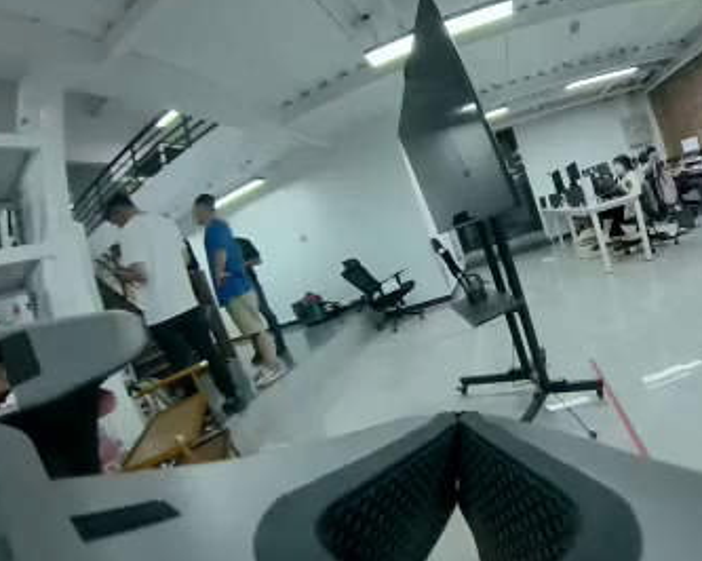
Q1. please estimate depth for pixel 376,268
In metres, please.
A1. It's about 4.695 m away.

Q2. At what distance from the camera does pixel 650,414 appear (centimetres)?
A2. 90.6 cm from the camera.

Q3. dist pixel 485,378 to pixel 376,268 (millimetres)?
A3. 3088 mm

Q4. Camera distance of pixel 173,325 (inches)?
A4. Estimated at 85.6 in.

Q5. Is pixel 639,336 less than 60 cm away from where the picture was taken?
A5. Nope.

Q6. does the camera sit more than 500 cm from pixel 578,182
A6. Nope.

